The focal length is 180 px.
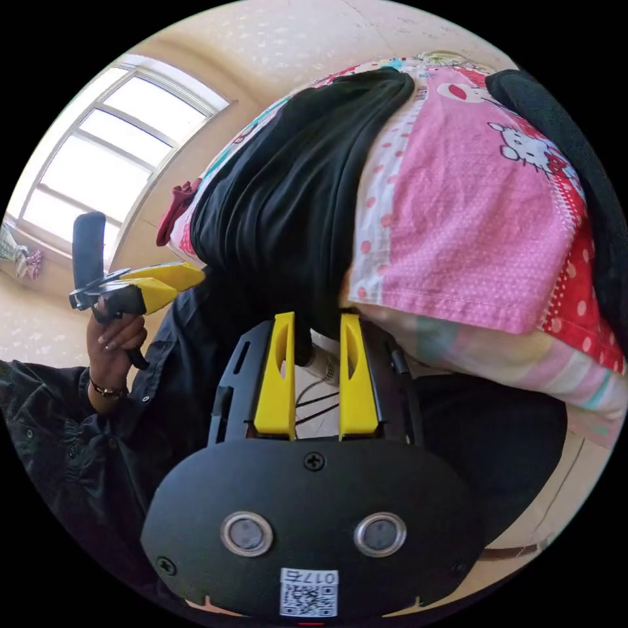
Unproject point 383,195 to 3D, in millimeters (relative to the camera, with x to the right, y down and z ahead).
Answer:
(46, -82, 98)

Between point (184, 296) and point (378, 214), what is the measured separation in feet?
1.397

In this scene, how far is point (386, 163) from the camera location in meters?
0.093

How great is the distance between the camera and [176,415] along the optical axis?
224mm

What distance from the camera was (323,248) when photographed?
5.27 inches

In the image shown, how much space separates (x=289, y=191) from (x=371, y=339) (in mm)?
154

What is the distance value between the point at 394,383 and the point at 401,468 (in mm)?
38

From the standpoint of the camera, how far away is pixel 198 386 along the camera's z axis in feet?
0.874

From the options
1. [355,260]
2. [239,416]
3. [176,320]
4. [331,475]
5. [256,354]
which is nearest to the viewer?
[331,475]

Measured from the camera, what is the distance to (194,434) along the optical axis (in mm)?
227

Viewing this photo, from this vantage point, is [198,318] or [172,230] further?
[172,230]

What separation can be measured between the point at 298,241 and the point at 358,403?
140mm

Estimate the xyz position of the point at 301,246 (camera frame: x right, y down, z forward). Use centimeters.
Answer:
(-1.0, -6.7, 15.5)

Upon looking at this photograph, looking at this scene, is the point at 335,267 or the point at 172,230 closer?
the point at 335,267

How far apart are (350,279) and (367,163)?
3.64 inches

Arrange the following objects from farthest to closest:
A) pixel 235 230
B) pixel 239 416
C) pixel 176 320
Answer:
pixel 176 320 > pixel 235 230 > pixel 239 416

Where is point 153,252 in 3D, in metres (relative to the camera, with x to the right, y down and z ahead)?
(-1.187, -0.519, 0.998)

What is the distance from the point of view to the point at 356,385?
0.074 metres

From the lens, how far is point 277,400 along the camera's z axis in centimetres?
6.9

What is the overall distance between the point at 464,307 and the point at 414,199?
0.067m

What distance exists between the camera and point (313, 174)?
0.131 meters

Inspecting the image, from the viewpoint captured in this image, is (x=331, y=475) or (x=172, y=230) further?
(x=172, y=230)

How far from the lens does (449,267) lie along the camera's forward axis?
7.7 centimetres
